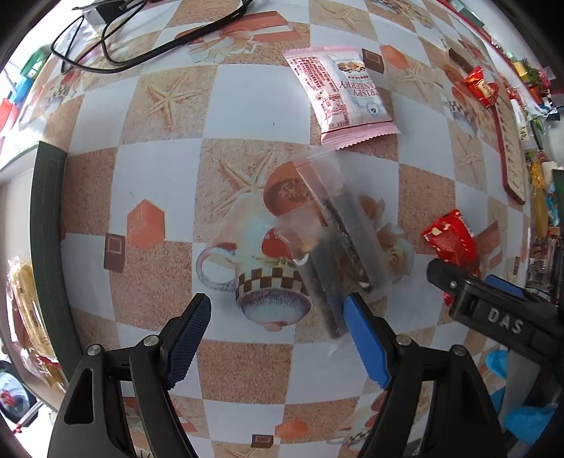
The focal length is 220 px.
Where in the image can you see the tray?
[47,225]

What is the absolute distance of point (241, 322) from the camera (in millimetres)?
136

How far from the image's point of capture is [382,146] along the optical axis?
135mm

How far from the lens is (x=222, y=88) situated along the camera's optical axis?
0.403 ft

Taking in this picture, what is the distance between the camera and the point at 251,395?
14.1 centimetres

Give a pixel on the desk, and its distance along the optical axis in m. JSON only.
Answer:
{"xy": [246, 105], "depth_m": 0.126}

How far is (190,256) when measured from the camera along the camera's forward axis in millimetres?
130

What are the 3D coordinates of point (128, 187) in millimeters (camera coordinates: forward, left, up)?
(123, 104, 37)

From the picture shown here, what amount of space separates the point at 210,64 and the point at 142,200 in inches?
4.55

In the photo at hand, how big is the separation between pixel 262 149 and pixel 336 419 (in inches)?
9.61

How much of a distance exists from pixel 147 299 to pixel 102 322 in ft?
0.202

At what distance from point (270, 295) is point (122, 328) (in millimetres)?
124

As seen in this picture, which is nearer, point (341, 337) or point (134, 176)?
point (134, 176)

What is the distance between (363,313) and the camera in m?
0.090

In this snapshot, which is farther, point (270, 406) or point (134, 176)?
point (270, 406)

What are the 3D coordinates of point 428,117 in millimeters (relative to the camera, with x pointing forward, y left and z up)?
(136, -139, 111)

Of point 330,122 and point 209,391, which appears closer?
point 330,122

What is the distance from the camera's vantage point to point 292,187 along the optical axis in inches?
5.21

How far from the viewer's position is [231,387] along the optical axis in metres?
0.139
